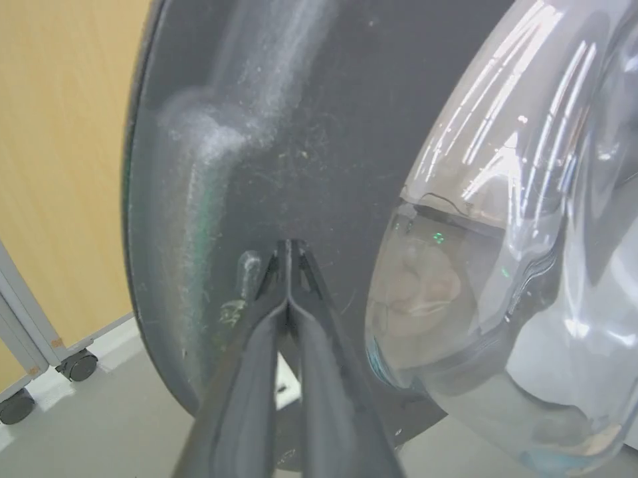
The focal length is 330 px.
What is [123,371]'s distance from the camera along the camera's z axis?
0.692 metres

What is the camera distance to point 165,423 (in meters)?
0.595

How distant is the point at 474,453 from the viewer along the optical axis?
550mm

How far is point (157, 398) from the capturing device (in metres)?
0.637

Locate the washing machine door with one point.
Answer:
[271,133]

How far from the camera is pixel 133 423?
59.3cm

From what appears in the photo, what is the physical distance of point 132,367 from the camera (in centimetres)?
70.1

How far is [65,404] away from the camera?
2.056 ft
